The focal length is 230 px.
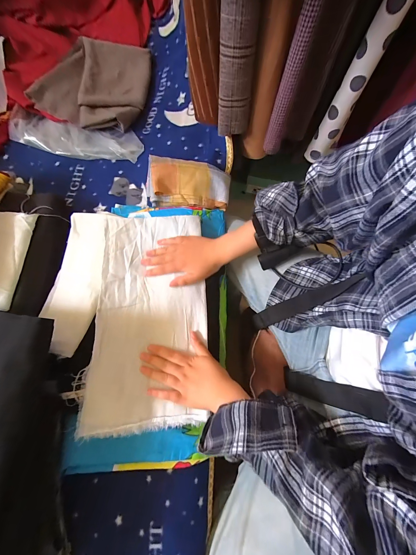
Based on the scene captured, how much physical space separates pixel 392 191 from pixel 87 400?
45.9 cm

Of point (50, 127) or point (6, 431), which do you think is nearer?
point (6, 431)

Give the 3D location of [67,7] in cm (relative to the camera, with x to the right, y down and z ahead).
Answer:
(-42.2, -80.9, 68.2)

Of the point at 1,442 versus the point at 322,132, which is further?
the point at 322,132

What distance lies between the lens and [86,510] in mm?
357

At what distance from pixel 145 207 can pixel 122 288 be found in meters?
0.188

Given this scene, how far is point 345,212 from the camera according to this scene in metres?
0.282

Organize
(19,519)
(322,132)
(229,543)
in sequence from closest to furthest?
(19,519)
(229,543)
(322,132)

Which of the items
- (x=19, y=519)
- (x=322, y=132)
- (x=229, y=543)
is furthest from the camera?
(x=322, y=132)

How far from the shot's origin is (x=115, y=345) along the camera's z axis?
39.8 centimetres

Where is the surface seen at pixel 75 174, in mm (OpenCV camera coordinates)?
(-323, -251, 554)

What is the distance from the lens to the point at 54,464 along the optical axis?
32.8 centimetres

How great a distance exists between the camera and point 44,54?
2.059 ft

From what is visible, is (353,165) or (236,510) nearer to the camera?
(353,165)

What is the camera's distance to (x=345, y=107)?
0.468m

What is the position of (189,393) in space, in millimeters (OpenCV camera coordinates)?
(-30, 187, 366)

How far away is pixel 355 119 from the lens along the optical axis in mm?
521

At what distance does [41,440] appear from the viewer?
0.330m

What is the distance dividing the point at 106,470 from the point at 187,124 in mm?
742

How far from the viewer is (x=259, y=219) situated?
367mm

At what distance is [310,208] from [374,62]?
33.5cm

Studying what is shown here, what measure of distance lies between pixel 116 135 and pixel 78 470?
2.272ft

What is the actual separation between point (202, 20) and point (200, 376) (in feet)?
1.839
